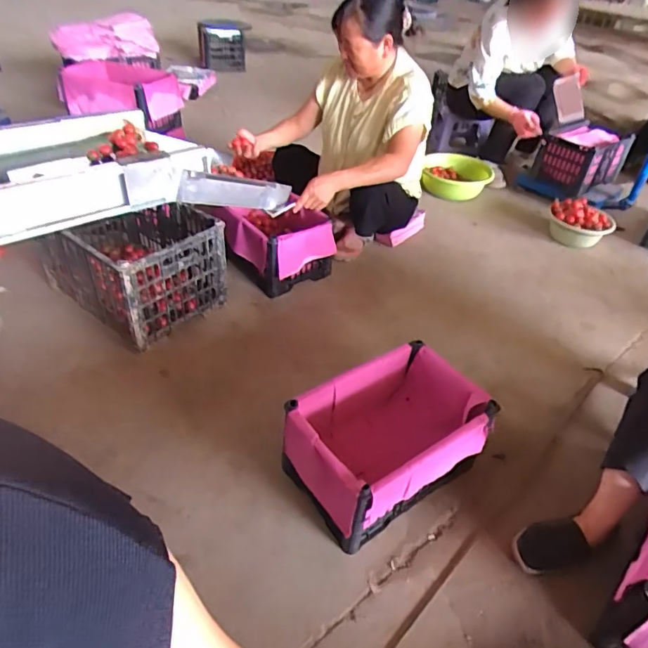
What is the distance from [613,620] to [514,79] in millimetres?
2355

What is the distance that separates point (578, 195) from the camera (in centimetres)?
223.6

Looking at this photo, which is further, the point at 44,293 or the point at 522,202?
the point at 522,202

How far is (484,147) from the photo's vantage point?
264.4 cm

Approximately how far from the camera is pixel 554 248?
2.083 m

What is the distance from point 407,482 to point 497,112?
2.051 m

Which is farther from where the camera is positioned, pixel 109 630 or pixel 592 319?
pixel 592 319

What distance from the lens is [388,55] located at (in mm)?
1513

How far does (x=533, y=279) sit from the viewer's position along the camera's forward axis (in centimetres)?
188.3

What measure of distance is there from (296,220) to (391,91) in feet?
1.717

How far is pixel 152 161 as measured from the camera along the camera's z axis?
112.0 centimetres

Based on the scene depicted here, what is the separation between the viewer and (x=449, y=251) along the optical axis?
2.021m

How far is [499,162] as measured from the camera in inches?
103.27

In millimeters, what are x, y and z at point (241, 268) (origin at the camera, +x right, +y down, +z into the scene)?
(-306, -207, 1800)

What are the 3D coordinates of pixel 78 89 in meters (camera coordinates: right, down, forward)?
(-1.126, -1.075, 2.227)

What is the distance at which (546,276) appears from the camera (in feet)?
6.232

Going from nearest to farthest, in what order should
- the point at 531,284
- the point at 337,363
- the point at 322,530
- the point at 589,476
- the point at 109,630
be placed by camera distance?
the point at 109,630 < the point at 322,530 < the point at 589,476 < the point at 337,363 < the point at 531,284

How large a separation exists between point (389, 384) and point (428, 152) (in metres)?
1.864

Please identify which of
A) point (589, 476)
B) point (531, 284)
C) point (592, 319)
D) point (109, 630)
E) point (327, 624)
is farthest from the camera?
point (531, 284)

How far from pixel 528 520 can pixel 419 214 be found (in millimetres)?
1349

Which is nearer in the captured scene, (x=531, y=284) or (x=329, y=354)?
(x=329, y=354)

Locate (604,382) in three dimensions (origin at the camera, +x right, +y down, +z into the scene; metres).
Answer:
(0.855, 0.179, 1.482)

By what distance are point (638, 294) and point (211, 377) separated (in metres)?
1.569
